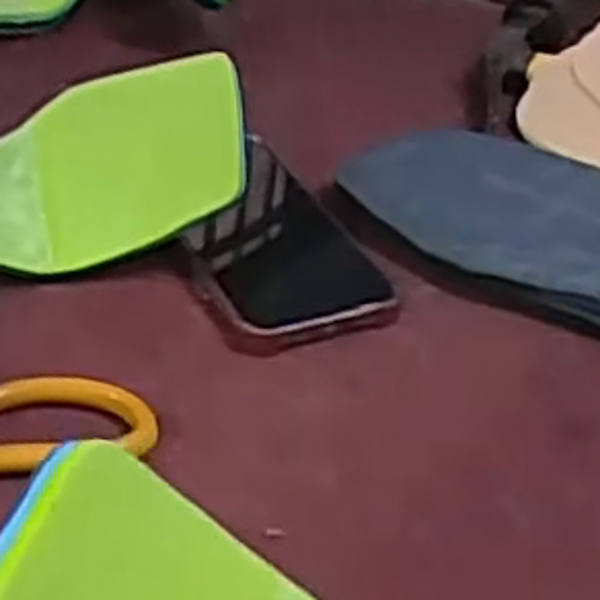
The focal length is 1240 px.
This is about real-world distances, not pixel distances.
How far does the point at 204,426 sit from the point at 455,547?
102 mm

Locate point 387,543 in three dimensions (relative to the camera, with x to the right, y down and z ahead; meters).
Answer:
(0.030, 0.084, 0.427)

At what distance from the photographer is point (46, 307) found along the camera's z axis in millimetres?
512

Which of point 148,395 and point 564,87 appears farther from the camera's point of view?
point 564,87

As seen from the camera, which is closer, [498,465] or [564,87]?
[498,465]

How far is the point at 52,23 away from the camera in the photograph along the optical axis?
0.722m

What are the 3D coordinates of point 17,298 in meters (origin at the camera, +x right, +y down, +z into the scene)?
(-0.119, -0.001, 0.513)

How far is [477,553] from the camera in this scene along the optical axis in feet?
1.406

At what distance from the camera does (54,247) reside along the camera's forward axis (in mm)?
523

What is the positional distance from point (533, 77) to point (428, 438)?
0.289m

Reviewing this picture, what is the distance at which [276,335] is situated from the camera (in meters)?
0.505

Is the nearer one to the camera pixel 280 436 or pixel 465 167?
pixel 280 436

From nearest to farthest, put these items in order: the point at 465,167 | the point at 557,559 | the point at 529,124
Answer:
the point at 557,559
the point at 465,167
the point at 529,124

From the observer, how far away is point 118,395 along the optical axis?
46.2 centimetres

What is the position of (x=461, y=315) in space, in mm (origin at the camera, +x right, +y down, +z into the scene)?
(68, 7, 536)

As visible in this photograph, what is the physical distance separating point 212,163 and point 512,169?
16.1 cm

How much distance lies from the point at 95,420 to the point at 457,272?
175 millimetres

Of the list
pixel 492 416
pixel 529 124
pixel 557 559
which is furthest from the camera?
pixel 529 124

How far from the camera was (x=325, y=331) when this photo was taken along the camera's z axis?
0.512 m

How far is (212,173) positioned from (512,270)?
135mm

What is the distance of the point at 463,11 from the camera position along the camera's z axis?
793 mm

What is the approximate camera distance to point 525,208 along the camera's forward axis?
0.581 m

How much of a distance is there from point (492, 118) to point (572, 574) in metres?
0.332
